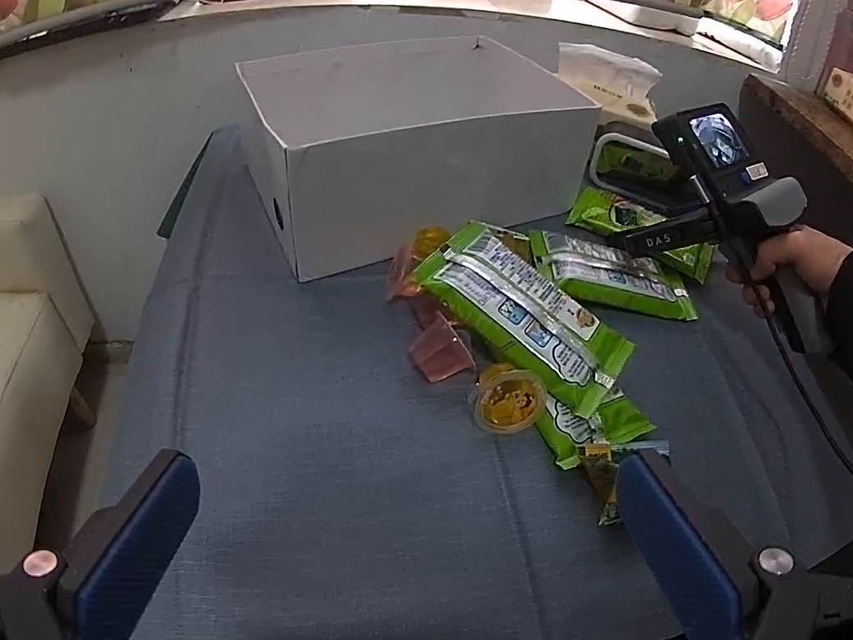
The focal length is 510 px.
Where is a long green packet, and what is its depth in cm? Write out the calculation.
Location: (487, 284)
Edges: (440, 248), (613, 387)
Size in the image = sqrt((613 - 440)**2 + (387 - 248)**2) = 222 px
Real size ~ 15.2 cm
Depth = focal length * real size / size in the image = 510 * 15.2 / 222 = 34.9 cm
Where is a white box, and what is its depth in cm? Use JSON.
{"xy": [368, 143], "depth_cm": 33.6}
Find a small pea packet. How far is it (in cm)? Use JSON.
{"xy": [587, 269], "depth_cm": 39.5}
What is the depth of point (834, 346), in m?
0.28
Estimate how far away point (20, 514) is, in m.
0.56
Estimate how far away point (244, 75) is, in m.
0.44
